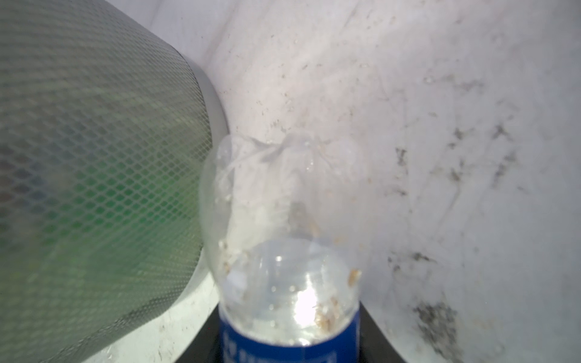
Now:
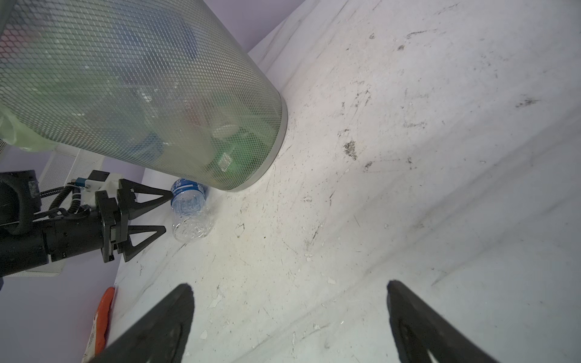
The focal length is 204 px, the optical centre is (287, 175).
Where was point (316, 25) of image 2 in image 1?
out of view
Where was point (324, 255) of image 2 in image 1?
out of view
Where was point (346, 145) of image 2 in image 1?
[421, 309]
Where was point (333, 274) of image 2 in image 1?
out of view
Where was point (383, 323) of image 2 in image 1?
out of view
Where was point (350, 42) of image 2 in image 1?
out of view
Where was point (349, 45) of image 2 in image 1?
out of view
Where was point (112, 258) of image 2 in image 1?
out of view
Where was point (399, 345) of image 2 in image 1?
on the gripper
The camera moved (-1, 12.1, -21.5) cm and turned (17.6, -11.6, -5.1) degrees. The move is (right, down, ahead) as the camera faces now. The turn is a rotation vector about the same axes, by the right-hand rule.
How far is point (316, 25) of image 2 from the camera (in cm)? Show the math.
Same point in image 1: out of view, so can't triangulate
Depth ≈ 39.6 cm
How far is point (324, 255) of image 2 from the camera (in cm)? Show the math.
Same point in image 1: out of view, so can't triangulate
Depth ≈ 24.1 cm
